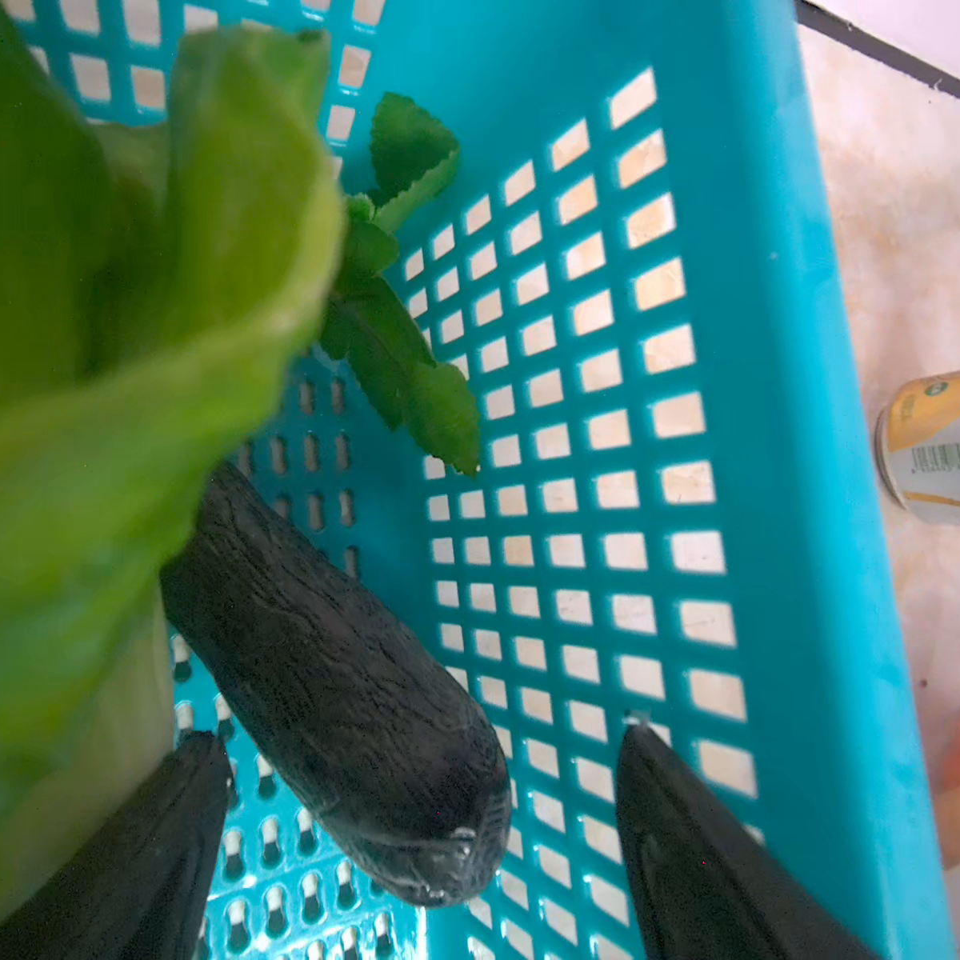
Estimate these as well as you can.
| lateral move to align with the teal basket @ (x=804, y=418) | 5.7 centimetres to the right |
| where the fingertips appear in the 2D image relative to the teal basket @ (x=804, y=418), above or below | below |
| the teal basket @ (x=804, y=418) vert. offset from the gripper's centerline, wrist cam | 5.8 centimetres up |
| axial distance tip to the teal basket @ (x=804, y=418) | 0.9 centimetres |
